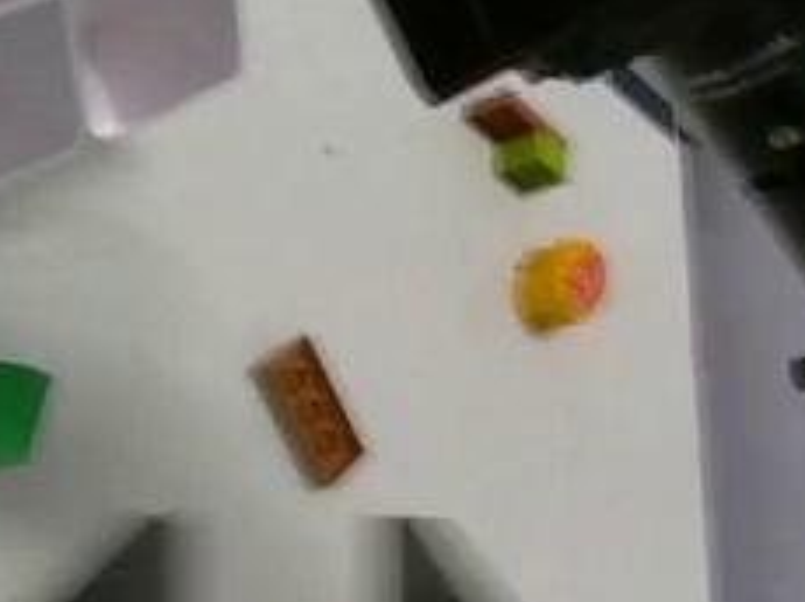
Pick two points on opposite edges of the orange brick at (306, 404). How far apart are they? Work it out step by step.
Physical size ≈ 6.3 cm
Endpoints: (279, 351), (342, 476)
Size in the image = sqrt((342 - 279)^2 + (476 - 351)^2) = 140 px
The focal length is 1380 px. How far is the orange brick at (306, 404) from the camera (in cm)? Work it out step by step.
Distance = focal length * physical size / size in the image = 1380 * 6.3 / 140 = 62.1 cm
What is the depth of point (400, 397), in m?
0.68
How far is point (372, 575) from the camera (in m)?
0.64
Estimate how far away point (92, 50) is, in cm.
49.2
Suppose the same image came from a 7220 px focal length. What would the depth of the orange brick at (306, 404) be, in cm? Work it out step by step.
Distance = focal length * physical size / size in the image = 7220 * 6.3 / 140 = 324.9 cm
